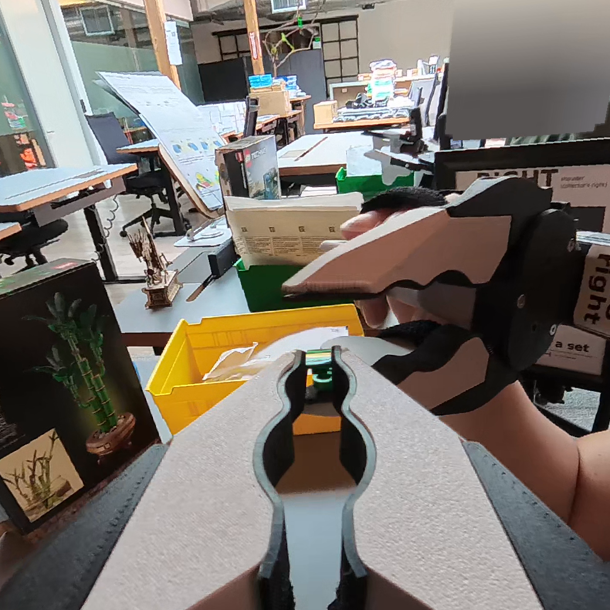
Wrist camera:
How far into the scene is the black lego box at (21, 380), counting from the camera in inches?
roughly 18.5 inches

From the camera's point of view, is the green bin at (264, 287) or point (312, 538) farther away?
the green bin at (264, 287)

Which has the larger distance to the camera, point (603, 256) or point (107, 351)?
point (107, 351)

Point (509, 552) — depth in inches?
roughly 2.6 inches

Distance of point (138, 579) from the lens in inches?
roughly 2.5 inches

